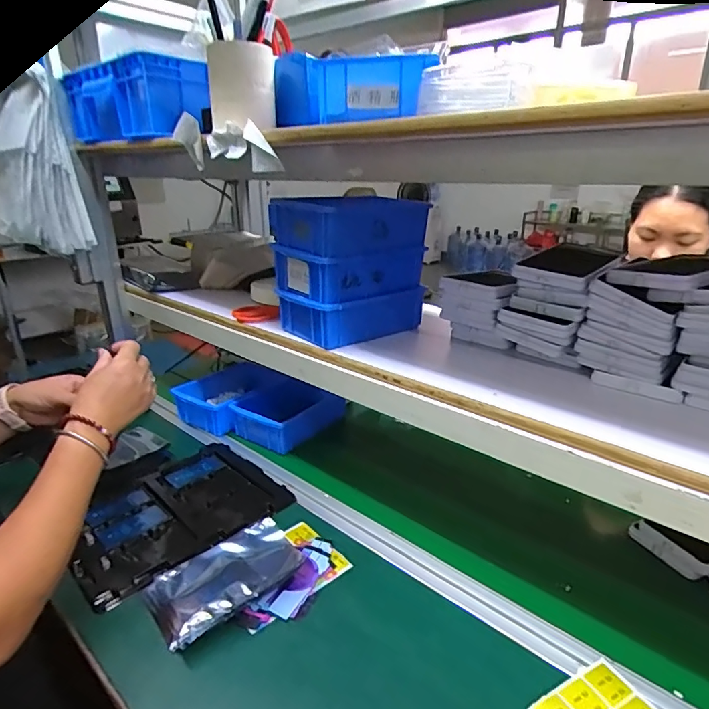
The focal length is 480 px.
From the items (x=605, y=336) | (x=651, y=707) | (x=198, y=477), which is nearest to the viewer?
(x=651, y=707)

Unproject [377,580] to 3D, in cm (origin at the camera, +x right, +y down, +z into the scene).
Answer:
(2.7, 25.9, 55.6)

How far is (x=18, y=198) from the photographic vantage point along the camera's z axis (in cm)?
75.9

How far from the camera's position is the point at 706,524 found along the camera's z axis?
38.6 cm

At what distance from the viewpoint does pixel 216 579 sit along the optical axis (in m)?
0.538

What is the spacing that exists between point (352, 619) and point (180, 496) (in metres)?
0.334

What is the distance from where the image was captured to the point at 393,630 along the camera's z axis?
49.3 centimetres

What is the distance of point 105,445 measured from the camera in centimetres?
55.4

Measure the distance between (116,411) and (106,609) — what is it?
0.704ft

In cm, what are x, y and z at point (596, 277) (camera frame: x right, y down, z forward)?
(26.3, -8.4, 52.4)

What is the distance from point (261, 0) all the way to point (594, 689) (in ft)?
2.570

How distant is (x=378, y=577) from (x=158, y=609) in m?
0.241

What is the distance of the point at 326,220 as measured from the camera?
578mm

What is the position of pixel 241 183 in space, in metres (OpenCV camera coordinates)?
(-0.258, -0.391, 1.107)

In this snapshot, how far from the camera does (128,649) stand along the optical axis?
1.592 feet

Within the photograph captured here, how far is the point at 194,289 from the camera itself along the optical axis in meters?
0.943

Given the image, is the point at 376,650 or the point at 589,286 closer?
the point at 376,650

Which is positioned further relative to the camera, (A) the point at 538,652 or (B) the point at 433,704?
(A) the point at 538,652

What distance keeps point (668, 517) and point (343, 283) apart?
41.9 centimetres

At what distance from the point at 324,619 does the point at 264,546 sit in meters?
0.113

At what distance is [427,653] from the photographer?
1.549 ft

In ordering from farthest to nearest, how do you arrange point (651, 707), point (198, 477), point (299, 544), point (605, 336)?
1. point (198, 477)
2. point (299, 544)
3. point (605, 336)
4. point (651, 707)

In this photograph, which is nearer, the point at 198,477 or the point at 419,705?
the point at 419,705
